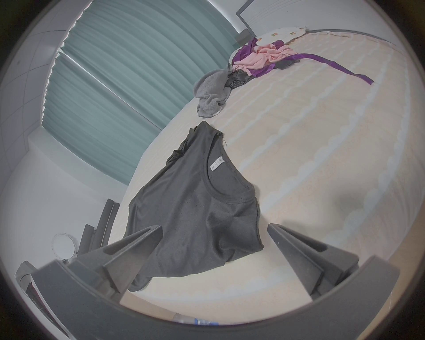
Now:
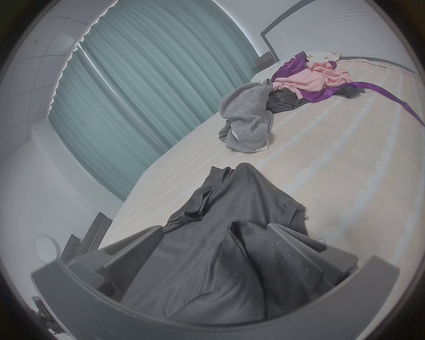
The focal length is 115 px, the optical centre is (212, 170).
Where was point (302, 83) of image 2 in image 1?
[249, 64]
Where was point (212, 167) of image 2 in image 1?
[190, 129]
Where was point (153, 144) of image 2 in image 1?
[148, 126]
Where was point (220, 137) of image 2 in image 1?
[197, 111]
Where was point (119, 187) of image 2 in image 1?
[121, 172]
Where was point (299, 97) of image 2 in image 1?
[249, 75]
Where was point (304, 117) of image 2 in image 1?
[245, 89]
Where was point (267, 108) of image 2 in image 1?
[226, 86]
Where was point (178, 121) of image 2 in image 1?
[168, 102]
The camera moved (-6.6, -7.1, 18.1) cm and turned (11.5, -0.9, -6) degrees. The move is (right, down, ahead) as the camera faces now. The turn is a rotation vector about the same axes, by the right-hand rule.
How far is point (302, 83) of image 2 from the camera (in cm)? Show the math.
In image 1: (249, 64)
Lens distortion: too large to triangulate
Depth ~ 22.0 cm
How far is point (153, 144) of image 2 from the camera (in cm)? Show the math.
In image 1: (148, 126)
Lens distortion: too large to triangulate
Depth ~ 147.1 cm
